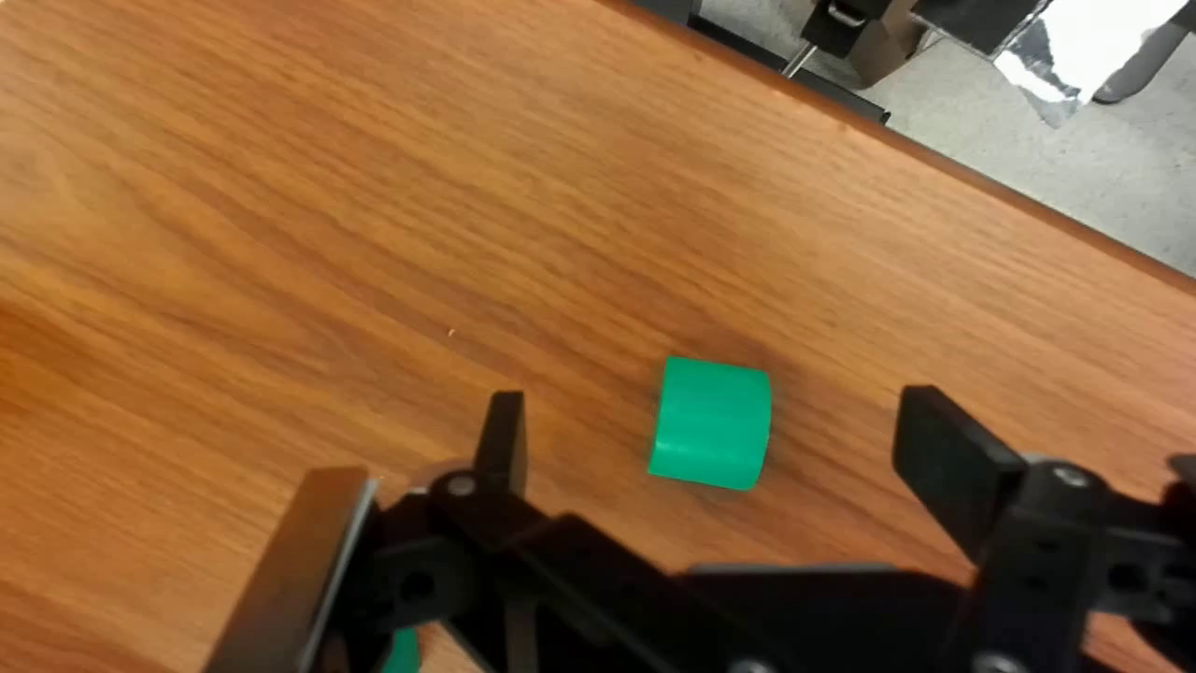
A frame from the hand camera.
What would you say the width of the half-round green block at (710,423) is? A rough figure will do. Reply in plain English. The physical width of the half-round green block at (710,423) comes out to 31 mm.
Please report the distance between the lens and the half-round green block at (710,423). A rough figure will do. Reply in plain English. The distance from the camera to the half-round green block at (710,423) is 185 mm.
